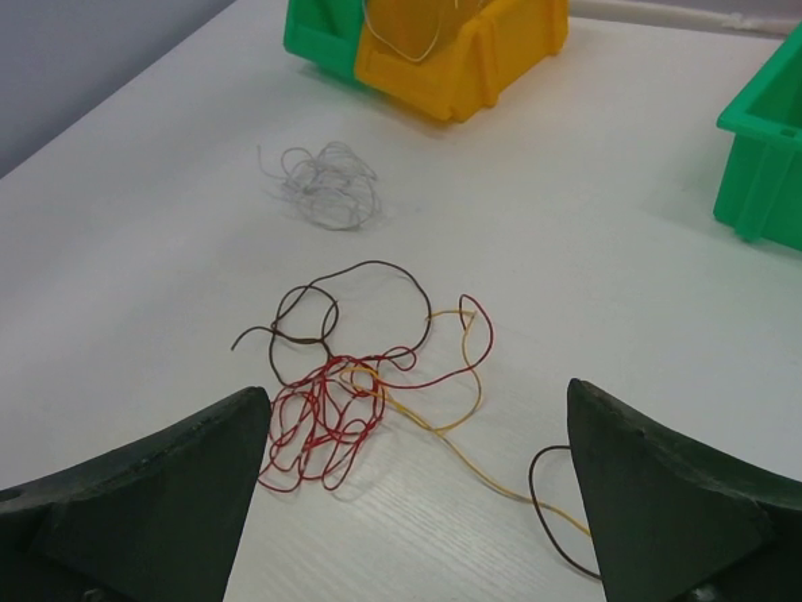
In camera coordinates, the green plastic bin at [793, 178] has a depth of 28.4 centimeters.
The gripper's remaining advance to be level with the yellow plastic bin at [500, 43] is 36.5 centimeters.
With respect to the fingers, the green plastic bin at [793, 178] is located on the right.
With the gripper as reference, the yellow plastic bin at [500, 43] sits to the right.
